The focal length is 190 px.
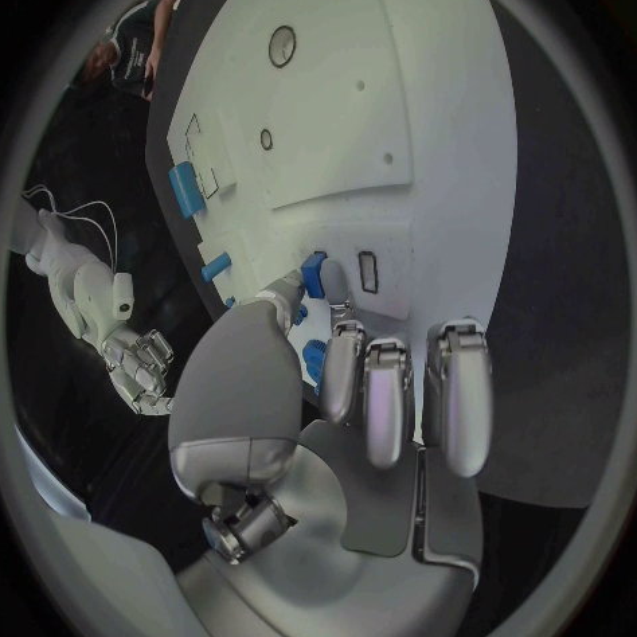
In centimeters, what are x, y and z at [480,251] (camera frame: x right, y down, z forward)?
(8.4, -2.8, 7.1)

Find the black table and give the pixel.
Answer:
(566, 264)

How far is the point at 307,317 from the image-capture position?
0.205 metres

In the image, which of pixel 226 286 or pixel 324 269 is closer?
pixel 324 269

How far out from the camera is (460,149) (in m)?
0.053

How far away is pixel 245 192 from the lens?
148 millimetres

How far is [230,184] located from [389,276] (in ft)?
0.505

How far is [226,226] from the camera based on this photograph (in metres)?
0.198

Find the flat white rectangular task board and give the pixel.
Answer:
(399, 116)

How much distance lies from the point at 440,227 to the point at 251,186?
14.5 centimetres

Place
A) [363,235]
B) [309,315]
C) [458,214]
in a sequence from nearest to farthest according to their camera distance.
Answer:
[458,214], [363,235], [309,315]

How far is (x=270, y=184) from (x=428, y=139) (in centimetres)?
10.8

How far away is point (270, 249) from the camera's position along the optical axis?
0.559 feet

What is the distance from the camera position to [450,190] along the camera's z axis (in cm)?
6.6

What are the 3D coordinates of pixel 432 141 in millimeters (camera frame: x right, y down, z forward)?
(52, -65, 59)

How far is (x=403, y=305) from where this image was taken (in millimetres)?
118

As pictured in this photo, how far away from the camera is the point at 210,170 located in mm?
130

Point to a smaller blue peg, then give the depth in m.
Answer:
[217,268], 0.203 m

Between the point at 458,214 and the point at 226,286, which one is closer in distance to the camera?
the point at 458,214

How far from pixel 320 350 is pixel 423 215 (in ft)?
0.488
